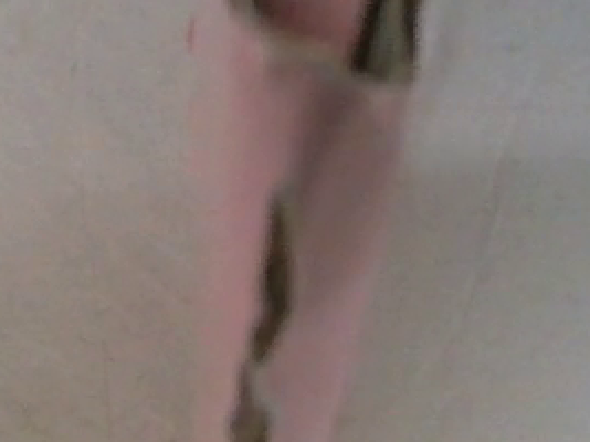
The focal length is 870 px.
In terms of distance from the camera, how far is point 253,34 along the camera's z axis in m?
0.112

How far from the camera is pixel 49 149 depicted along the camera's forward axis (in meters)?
0.114

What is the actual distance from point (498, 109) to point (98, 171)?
0.062 meters

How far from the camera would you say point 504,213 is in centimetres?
13.7

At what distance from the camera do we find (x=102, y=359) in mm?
114

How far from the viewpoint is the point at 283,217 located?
0.350ft

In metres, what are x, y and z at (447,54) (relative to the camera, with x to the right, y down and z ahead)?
(0.023, -0.025, 0.136)

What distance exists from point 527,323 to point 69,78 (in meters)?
0.077

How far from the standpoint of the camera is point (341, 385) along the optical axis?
0.410 ft

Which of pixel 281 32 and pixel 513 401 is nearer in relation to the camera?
pixel 281 32

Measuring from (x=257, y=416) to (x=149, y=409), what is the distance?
0.015 m

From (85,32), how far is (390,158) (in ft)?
0.154

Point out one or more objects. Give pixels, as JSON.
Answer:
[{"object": "pink cardboard wall", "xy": [283, 332]}]

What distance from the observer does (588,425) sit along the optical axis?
13.9 centimetres

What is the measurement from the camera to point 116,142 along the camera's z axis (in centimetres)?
11.8

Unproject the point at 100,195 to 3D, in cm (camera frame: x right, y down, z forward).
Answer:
(-2.6, -0.3, 11.6)
